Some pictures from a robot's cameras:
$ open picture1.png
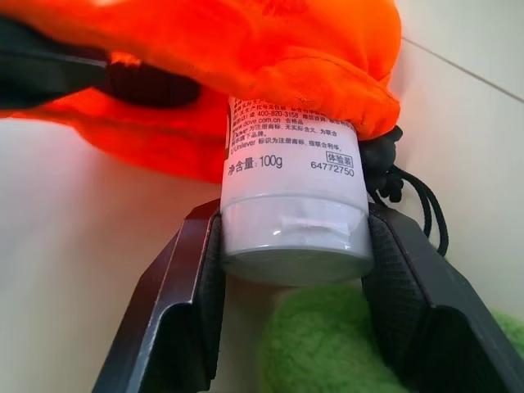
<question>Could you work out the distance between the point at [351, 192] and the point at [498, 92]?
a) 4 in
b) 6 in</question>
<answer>b) 6 in</answer>
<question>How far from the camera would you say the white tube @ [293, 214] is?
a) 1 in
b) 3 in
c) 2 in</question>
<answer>b) 3 in</answer>
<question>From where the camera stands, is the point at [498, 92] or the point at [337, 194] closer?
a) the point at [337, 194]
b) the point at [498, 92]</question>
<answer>a) the point at [337, 194]</answer>
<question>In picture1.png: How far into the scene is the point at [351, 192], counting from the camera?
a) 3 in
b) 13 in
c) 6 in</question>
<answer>a) 3 in</answer>
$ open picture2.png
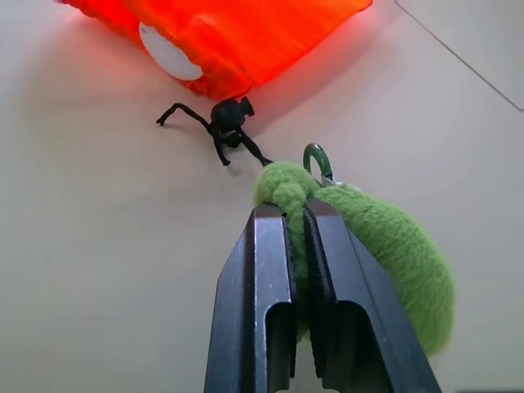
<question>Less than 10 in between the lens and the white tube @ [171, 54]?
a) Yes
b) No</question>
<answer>a) Yes</answer>
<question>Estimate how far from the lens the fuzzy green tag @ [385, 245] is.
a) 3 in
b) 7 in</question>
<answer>a) 3 in</answer>
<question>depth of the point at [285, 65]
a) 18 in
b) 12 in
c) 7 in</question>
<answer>c) 7 in</answer>
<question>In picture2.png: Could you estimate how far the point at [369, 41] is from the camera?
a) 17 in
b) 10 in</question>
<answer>b) 10 in</answer>
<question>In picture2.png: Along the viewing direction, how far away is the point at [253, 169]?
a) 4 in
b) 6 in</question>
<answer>b) 6 in</answer>
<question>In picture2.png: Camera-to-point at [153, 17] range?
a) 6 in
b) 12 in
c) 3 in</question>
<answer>a) 6 in</answer>
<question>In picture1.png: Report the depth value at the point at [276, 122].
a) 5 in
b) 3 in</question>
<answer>b) 3 in</answer>
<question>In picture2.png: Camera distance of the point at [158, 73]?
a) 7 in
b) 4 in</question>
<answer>a) 7 in</answer>
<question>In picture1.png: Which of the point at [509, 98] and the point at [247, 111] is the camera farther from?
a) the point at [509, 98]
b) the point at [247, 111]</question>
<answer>a) the point at [509, 98]</answer>
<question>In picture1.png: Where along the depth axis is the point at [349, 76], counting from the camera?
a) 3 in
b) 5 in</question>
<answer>a) 3 in</answer>
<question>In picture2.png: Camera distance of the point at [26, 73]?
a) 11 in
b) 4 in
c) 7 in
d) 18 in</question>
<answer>c) 7 in</answer>
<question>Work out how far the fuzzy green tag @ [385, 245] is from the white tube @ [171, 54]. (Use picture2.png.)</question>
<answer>6 in</answer>
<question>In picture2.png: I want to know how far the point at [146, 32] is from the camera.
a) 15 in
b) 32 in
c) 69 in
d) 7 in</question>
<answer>d) 7 in</answer>
